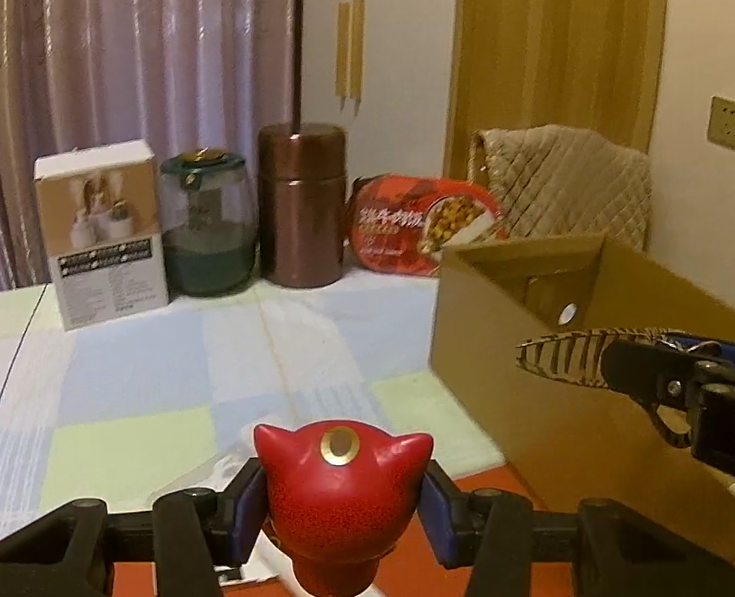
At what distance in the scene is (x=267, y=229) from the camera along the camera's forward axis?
0.60 metres

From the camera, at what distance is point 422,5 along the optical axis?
0.72 m

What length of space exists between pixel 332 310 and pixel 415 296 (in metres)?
0.11

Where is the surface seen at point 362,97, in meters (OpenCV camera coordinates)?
(-0.009, -0.409, 0.981)

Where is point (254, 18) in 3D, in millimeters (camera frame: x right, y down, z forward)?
(-302, -788, 1245)

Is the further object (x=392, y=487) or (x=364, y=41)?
(x=364, y=41)

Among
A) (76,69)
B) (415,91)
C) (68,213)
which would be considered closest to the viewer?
(68,213)

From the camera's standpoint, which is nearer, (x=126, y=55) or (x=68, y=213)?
(x=68, y=213)

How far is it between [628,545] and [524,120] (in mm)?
785

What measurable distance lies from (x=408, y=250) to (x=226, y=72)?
915 mm

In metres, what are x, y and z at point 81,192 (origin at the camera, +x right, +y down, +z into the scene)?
(-0.284, -0.112, 0.448)

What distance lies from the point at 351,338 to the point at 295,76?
3.412 feet

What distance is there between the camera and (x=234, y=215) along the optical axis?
1.845 ft

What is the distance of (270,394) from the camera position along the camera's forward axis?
0.44 m

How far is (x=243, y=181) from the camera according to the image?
1.848 feet

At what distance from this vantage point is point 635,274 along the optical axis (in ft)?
1.54

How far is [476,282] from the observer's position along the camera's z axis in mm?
386

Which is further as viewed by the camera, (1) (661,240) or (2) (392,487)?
(1) (661,240)

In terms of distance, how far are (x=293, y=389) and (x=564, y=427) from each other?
23.9cm

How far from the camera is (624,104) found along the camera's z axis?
2.730 ft

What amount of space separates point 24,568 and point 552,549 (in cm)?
9.6

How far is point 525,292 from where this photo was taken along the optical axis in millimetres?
485

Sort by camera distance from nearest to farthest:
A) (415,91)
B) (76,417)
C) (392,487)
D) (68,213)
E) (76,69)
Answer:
(392,487)
(76,417)
(68,213)
(415,91)
(76,69)
